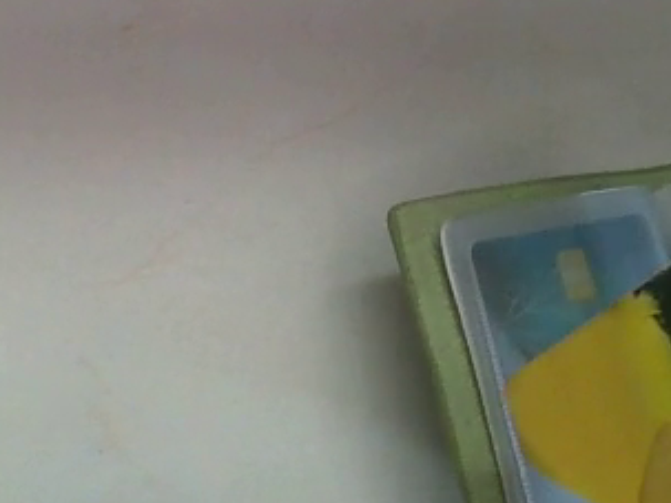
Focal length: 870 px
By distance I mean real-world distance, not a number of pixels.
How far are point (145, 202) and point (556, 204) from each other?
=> approximately 3.6 in
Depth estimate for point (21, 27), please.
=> approximately 7.6 in
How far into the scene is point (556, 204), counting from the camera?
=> approximately 7.8 in
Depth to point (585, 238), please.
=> approximately 7.9 in
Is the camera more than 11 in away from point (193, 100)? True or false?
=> false
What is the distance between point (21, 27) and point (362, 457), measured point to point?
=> approximately 5.0 in
